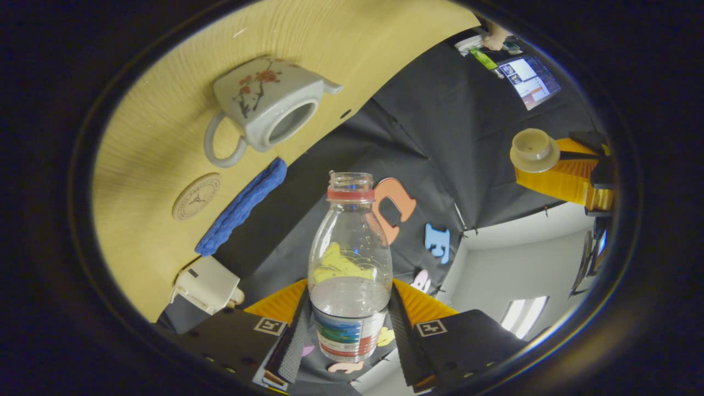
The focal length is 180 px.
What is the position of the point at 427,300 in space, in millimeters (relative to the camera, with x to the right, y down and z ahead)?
(49, 74, 93)

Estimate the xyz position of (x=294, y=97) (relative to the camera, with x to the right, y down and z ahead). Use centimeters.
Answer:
(-3.6, -7.2, 8.5)

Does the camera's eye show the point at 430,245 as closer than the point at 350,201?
No

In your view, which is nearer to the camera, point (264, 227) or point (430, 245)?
point (264, 227)

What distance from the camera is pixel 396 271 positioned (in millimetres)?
956

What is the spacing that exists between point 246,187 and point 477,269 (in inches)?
106.42

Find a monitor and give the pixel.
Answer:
[528, 74]

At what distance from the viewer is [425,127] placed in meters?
0.930

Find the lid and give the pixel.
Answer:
[532, 149]

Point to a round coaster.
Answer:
(197, 197)

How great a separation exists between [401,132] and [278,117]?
3.922ft

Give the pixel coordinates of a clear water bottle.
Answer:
[350,264]

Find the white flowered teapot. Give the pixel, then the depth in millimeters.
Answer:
(269, 108), 77 millimeters

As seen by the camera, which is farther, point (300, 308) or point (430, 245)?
point (430, 245)

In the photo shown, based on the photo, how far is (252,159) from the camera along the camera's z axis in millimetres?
303

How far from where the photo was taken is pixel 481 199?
1218 millimetres

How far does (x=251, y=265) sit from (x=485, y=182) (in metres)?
1.561

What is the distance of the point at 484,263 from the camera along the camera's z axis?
5.963ft

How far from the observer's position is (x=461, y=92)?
65.6 centimetres

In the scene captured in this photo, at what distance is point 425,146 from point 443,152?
0.130 metres

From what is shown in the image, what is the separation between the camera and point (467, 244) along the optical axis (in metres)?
1.870

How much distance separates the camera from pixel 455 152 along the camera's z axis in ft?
3.233
